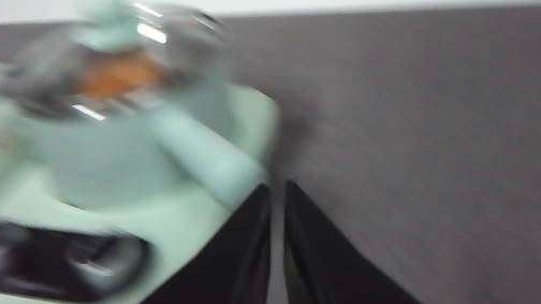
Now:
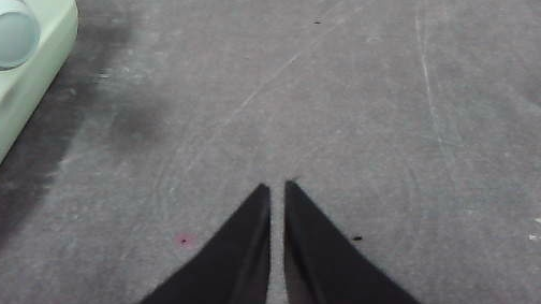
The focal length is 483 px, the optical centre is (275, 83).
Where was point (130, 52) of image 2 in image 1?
[315, 146]
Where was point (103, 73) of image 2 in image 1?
[292, 167]
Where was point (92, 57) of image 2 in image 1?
[285, 151]
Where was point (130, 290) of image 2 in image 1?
out of view
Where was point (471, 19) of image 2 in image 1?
out of view
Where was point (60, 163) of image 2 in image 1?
hidden
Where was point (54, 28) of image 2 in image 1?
[260, 137]
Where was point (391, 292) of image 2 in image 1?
on the gripper
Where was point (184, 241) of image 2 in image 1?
out of view
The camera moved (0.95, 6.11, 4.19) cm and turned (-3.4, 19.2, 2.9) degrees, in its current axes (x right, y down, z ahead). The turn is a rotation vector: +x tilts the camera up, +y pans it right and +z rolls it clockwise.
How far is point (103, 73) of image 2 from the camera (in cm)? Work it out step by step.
Match in image 1: (292, 167)
Lens distortion: small
Corrected for the turn = (292, 167) rotated by (3.4, -19.2, -2.9) degrees = (130, 144)
Parallax in y = 144 - 73 = 71 px
Pixels from centre = 144 - 83 = 61 px
Depth = (focal length * move down - pixels from centre * move ahead) / parallax = (483 * 6.11 - 61 * 4.19) / 71 = (2951.13 - 255.59) / 71 = 2695.54 / 71 = 38.0 cm
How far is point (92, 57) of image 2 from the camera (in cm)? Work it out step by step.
Match in image 1: (285, 151)
Lens distortion: small
Corrected for the turn = (285, 151) rotated by (3.4, -19.2, -2.9) degrees = (121, 128)
Parallax in y = 128 - 57 = 71 px
Pixels from centre = 128 - 83 = 45 px
Depth = (focal length * move down - pixels from centre * move ahead) / parallax = (483 * 6.11 - 45 * 4.19) / 71 = (2951.13 - 188.55) / 71 = 2762.58 / 71 = 38.9 cm
